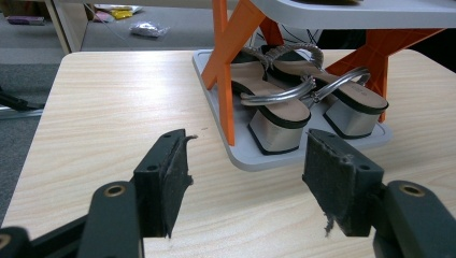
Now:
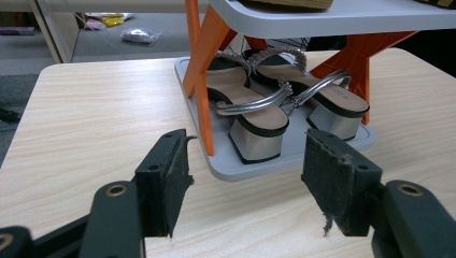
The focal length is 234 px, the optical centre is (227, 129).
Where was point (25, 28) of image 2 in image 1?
[35, 18]
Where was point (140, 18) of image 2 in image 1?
[148, 12]
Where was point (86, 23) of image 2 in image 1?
[95, 15]
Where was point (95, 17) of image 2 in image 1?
[104, 10]
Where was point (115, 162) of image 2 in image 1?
[138, 148]
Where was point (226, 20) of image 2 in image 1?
[263, 10]
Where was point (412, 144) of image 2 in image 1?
[426, 143]
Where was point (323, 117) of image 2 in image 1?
[341, 113]
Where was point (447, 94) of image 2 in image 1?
out of view
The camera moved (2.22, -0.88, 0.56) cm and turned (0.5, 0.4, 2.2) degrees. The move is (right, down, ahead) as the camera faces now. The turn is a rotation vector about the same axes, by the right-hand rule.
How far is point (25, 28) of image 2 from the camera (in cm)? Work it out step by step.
Same point in image 1: (35, 18)
Lens distortion: small
Corrected for the turn = (35, 18) rotated by (-0.5, -0.4, -2.2) degrees = (29, 27)
Disparity in x = 29 − 25 = 4 px, too small to triangulate
Depth by eye ≈ 173.3 cm
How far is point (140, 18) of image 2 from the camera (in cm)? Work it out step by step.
Same point in image 1: (148, 12)
Lens distortion: small
Corrected for the turn = (148, 12) rotated by (-0.5, -0.4, -2.2) degrees = (142, 17)
Disparity in x = 142 − 140 = 2 px, too small to triangulate
Depth by eye ≈ 220.0 cm
